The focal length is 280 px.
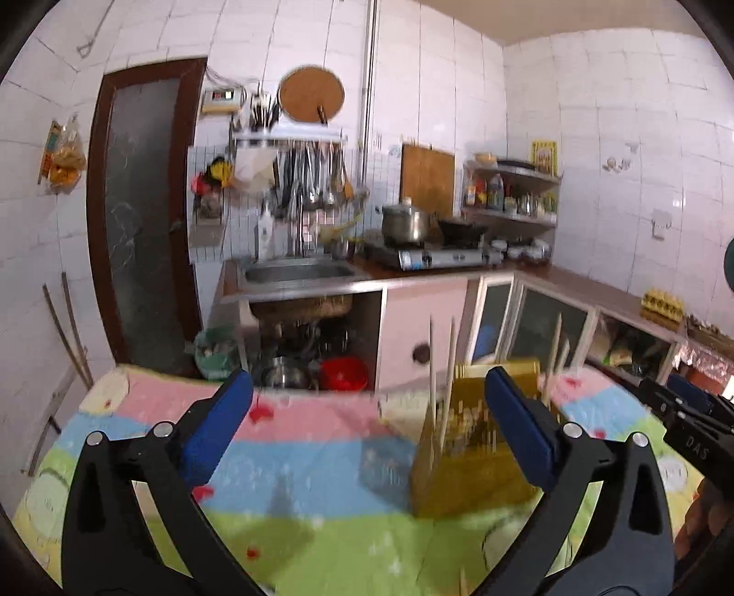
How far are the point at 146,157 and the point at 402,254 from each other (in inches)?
54.88

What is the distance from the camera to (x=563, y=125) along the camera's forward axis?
1.450 m

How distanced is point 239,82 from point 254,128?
318 millimetres

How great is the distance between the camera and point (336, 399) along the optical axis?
42.7cm

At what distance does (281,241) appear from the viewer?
1428 mm

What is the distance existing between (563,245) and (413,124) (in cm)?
135.6

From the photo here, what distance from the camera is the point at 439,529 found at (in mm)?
218

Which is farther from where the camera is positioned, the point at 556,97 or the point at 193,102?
the point at 556,97

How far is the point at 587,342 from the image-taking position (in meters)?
1.112

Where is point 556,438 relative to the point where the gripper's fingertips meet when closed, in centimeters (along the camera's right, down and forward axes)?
(5.6, 0.9, -6.9)

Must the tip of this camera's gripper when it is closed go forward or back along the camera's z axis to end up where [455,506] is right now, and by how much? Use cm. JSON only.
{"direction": "forward", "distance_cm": 9.0}

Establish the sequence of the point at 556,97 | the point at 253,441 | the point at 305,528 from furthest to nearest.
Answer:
the point at 556,97 → the point at 253,441 → the point at 305,528

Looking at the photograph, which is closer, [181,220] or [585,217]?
[181,220]

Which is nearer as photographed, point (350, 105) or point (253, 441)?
point (253, 441)

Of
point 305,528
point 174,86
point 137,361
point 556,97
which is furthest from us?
point 556,97

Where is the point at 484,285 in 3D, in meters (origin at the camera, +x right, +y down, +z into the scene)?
(0.620, -0.033, 1.412)

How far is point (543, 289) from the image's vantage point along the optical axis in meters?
1.346

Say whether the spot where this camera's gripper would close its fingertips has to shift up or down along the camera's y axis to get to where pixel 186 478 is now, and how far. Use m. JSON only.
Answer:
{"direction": "down", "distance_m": 0.017}

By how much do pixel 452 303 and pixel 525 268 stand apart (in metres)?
0.606

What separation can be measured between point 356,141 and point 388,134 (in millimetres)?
227

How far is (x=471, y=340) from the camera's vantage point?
1.501m

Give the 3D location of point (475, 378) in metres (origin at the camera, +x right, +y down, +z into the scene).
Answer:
(0.108, 0.086, 0.257)

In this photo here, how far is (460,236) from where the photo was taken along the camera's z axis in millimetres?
1479

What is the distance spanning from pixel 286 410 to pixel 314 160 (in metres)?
1.278

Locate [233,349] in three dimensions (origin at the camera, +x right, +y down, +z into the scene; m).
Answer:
(-0.612, 0.264, 1.187)

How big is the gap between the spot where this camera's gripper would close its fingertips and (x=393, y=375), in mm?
1316

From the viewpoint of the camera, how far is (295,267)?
124.4 cm
